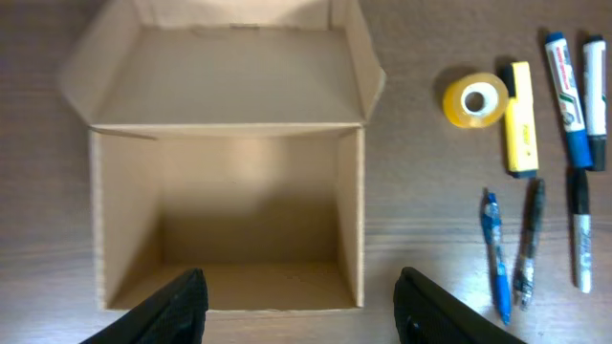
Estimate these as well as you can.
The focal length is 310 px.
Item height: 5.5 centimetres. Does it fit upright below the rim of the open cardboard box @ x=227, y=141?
Yes

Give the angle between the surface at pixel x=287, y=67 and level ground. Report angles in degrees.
45

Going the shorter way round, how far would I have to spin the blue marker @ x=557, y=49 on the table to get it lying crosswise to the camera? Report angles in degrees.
73

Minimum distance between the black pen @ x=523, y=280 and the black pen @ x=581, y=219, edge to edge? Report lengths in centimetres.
3.0

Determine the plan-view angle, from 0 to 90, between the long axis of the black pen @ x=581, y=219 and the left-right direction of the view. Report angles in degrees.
84

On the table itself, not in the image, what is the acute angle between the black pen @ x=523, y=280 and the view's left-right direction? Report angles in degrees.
85

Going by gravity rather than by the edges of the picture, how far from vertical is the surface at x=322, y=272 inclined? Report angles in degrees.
0

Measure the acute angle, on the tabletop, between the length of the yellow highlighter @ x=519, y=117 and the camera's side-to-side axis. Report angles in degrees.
84

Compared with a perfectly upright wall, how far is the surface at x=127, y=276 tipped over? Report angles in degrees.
1

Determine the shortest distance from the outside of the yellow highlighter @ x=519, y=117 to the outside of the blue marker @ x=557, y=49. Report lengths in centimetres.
2.6

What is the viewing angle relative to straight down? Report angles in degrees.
4

